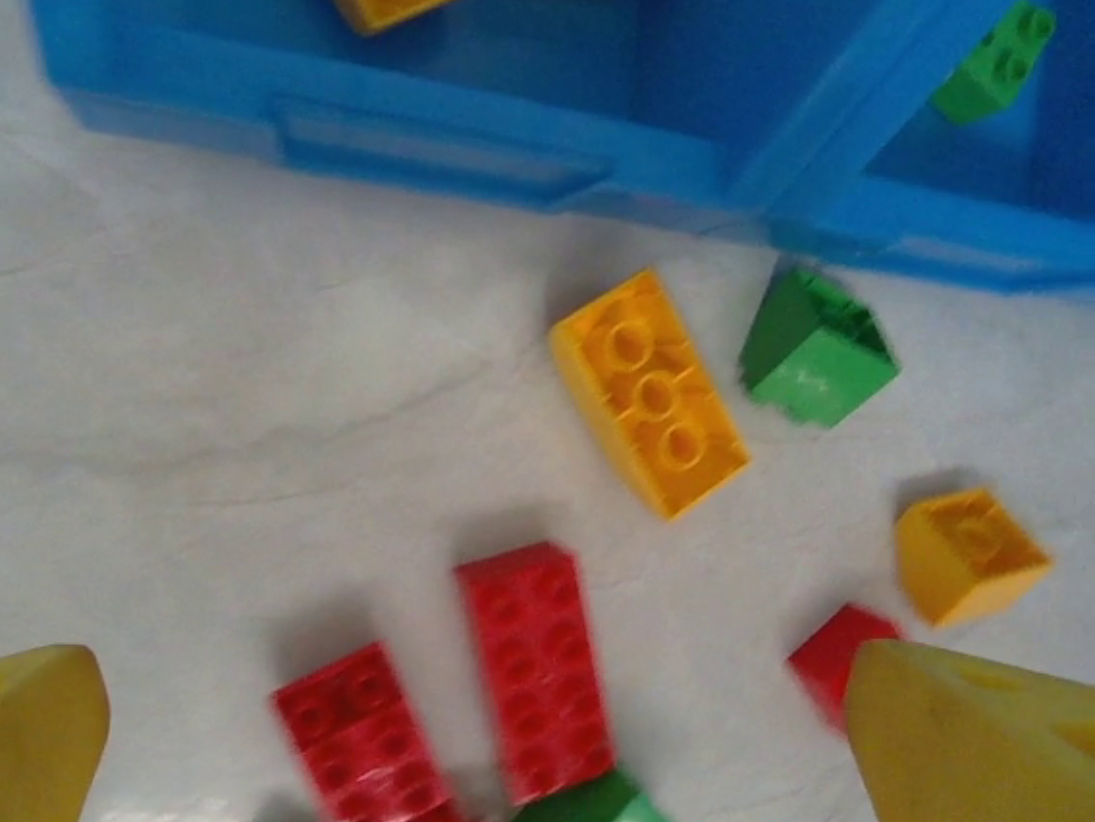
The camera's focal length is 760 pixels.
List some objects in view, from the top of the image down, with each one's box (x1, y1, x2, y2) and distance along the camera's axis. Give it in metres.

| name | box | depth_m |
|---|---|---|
| green toy block | [931, 0, 1056, 123] | 0.227 |
| yellow toy block | [549, 270, 748, 519] | 0.204 |
| green toy block | [740, 270, 898, 426] | 0.214 |
| yellow toy block | [896, 488, 1053, 625] | 0.235 |
| red toy block | [455, 542, 615, 805] | 0.204 |

